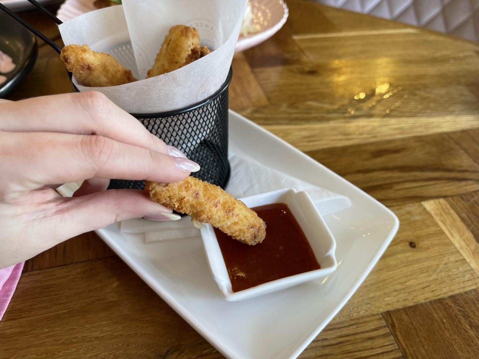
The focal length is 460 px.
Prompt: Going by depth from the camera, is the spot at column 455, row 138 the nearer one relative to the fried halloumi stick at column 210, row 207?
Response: No.

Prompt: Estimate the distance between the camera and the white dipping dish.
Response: Around 26.7 cm.

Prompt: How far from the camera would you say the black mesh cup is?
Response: Around 27.3 cm.

